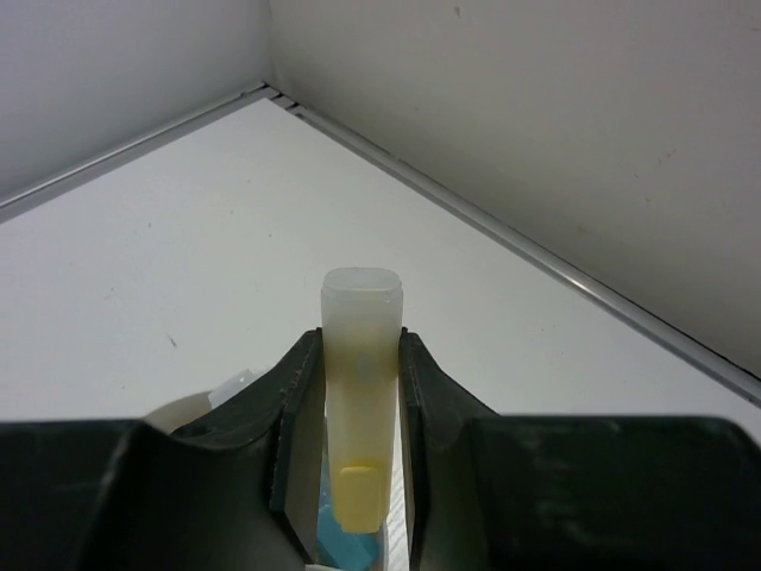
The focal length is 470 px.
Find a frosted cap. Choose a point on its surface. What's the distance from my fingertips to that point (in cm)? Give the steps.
Where the fingertips would meet: at (363, 344), depth ~ 14.9 cm
Frosted cap: at (373, 284), depth ~ 13.8 cm
Forward = object depth - fingertip depth = 13.8 - 14.9 = -1.1 cm
Right of the fingertips ~ 0.3 cm
Down from the fingertips ~ -1.9 cm
Straight-line distance = sqrt(forward**2 + right**2 + down**2) = sqrt((-1.1)**2 + 0.3**2 + (-1.9)**2) = 2.2 cm
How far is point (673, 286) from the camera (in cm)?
42.1
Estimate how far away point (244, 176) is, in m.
0.474
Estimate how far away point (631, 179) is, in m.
0.391
